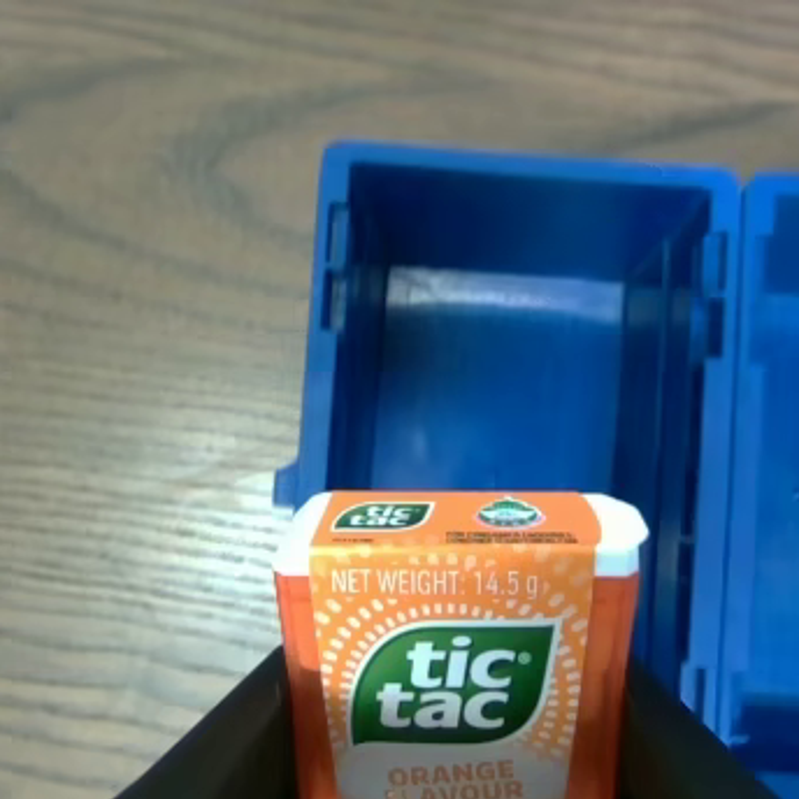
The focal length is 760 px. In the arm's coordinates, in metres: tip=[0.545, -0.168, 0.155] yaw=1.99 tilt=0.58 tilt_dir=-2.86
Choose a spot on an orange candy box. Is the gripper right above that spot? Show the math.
Orange candy box: at (463, 665)
Spot straight below the gripper: (443, 698)
Offset right in the image ≈ 0.001 m
Offset up in the image ≈ 0.009 m
Image right, in the arm's axes = (cos(yaw), sin(yaw)) = (cos(1.99), sin(1.99)) = (-0.407, 0.913)
Image up, in the arm's axes = (-sin(yaw), cos(yaw)) = (-0.913, -0.407)
Move = offset right * image right + offset up * image up = 0.001 * (-0.407, 0.913) + 0.009 * (-0.913, -0.407) = (-0.009, -0.003) m
New position = tip + move = (0.545, -0.168) + (-0.009, -0.003) = (0.536, -0.171) m
Length of the move = sqrt((-0.009)^2 + (-0.003)^2) = 0.009 m
Lined up (within 0.02 m)? 0.009 < 0.02, so yes
